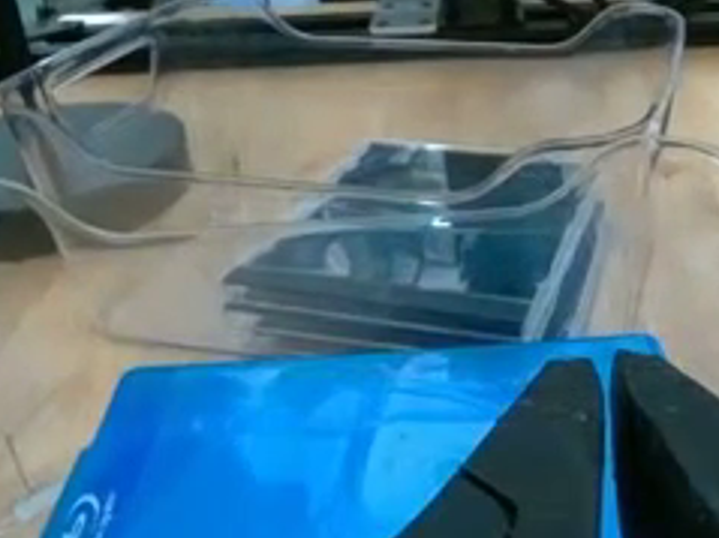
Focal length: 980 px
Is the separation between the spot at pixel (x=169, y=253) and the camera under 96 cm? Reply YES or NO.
YES
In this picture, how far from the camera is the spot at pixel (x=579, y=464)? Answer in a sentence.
I'd estimate 7.6 cm.
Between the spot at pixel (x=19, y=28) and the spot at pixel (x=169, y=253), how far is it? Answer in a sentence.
It's about 14.9 cm.
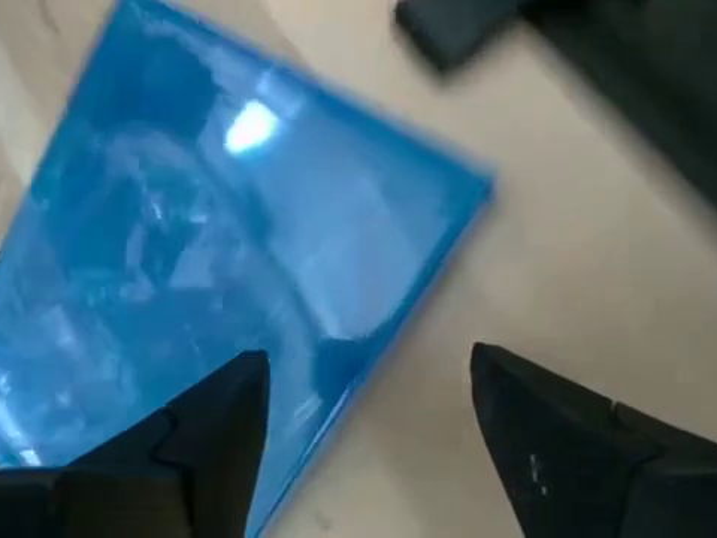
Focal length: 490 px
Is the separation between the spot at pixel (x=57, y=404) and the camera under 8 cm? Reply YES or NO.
NO
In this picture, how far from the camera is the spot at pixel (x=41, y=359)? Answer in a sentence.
I'd estimate 16.4 cm.
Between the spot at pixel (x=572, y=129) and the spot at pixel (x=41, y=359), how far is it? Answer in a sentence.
It's about 18.3 cm.
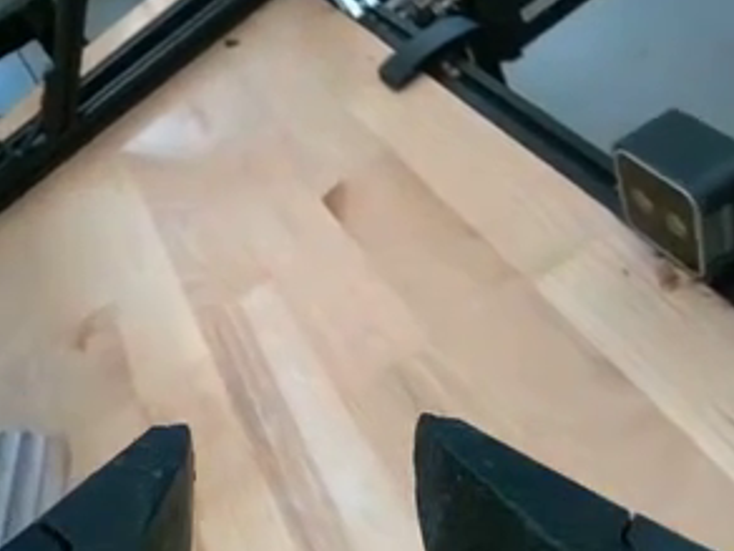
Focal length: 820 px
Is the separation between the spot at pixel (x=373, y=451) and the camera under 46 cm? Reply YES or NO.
YES
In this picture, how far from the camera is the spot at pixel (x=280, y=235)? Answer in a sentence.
I'd estimate 45.8 cm.
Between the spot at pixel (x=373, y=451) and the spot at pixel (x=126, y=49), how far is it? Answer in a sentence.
It's about 47.4 cm.
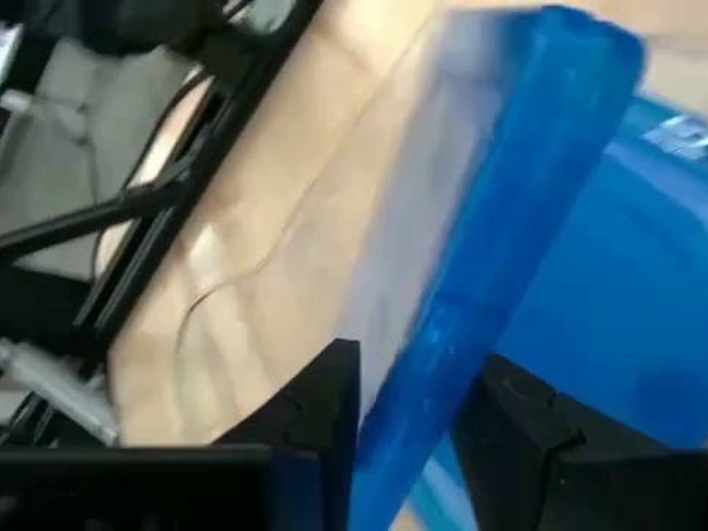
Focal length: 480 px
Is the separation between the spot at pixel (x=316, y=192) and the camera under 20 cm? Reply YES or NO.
NO
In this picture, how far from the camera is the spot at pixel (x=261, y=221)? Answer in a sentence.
I'd estimate 39.0 cm.
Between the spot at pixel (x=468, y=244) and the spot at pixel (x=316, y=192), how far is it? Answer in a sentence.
It's about 28.6 cm.
